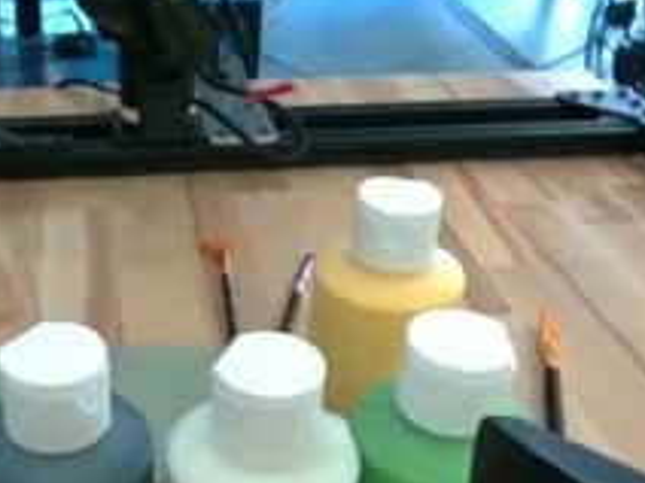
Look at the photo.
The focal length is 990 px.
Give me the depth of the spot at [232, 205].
Estimated at 67.6 centimeters.

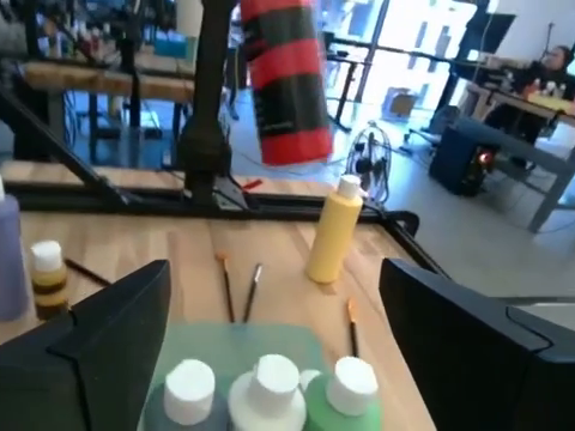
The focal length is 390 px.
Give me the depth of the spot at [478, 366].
Estimated at 7.5 centimeters.

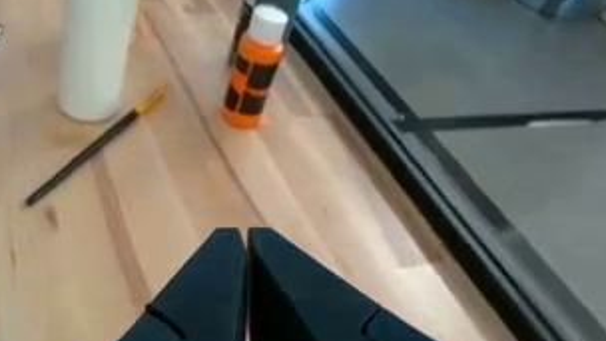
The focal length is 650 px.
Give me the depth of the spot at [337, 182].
Estimated at 52.5 centimeters.

